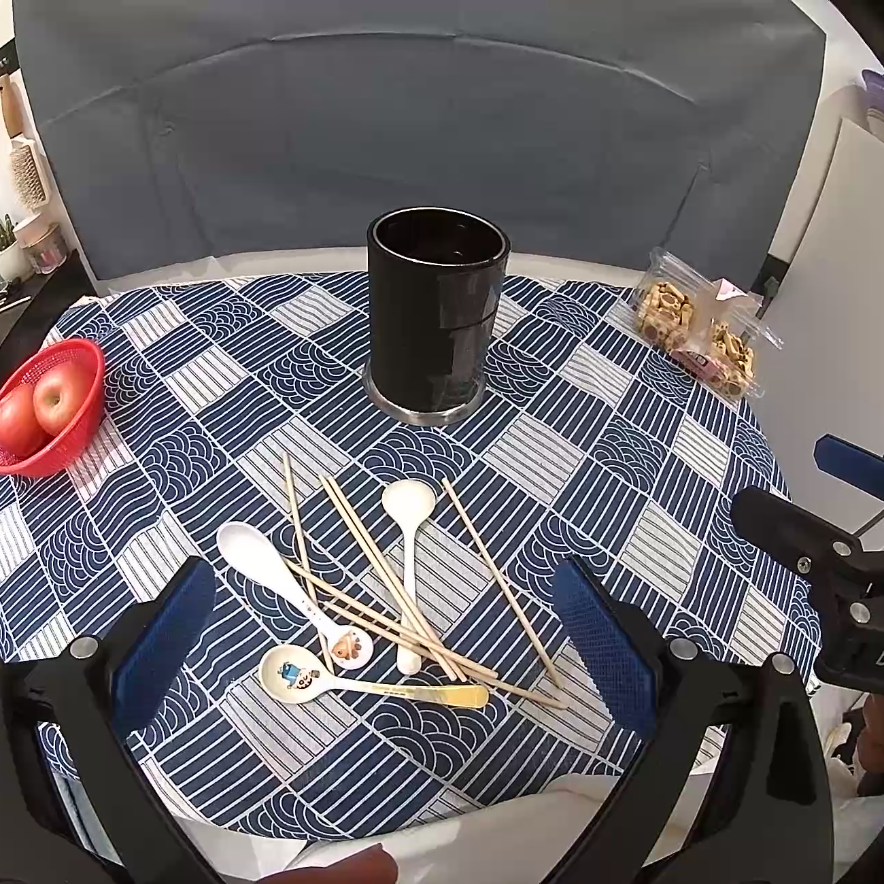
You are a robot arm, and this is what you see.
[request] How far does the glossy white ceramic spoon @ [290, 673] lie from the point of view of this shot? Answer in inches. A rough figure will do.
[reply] 10 inches.
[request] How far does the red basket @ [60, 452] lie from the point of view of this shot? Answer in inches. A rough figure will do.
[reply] 12 inches.
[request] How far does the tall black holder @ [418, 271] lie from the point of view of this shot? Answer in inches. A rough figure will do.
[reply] 10 inches.
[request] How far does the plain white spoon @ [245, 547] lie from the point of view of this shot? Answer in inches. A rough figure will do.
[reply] 11 inches.
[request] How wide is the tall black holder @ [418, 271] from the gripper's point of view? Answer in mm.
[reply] 96 millimeters.
